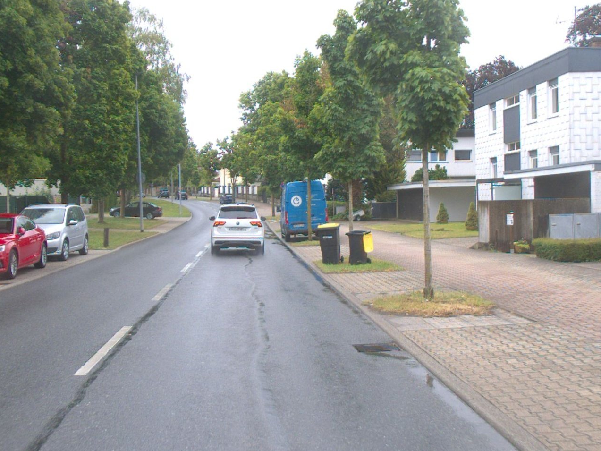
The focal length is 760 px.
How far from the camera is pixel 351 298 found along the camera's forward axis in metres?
13.3

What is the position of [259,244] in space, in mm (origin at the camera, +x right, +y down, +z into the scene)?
(-1350, 604, 24935)

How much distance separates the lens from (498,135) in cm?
4027

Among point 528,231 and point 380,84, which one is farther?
point 528,231

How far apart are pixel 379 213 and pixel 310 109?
30104 millimetres

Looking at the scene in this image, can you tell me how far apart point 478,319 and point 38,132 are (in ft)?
40.5

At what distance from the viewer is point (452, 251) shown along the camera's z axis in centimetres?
2398

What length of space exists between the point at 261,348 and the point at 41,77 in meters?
12.1

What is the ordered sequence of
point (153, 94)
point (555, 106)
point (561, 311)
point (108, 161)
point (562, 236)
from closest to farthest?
point (561, 311), point (562, 236), point (555, 106), point (108, 161), point (153, 94)

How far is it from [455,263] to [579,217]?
18.9ft

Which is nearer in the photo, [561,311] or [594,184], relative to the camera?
[561,311]

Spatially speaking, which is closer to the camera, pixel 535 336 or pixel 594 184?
pixel 535 336

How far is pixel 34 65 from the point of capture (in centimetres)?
1728

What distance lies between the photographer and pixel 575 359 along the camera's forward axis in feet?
25.2

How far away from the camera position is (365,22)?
12002 millimetres

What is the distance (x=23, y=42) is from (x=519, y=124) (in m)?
26.2

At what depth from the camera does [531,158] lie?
3609 cm

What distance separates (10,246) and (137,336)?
8416 millimetres

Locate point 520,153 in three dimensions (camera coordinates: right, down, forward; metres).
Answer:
(10.59, -3.32, 37.37)

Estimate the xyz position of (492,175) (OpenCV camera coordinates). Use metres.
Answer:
(10.33, -2.56, 41.63)

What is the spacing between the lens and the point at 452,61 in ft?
38.0

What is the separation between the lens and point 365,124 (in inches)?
803

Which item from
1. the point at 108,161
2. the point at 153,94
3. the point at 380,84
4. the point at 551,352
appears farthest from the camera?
the point at 153,94
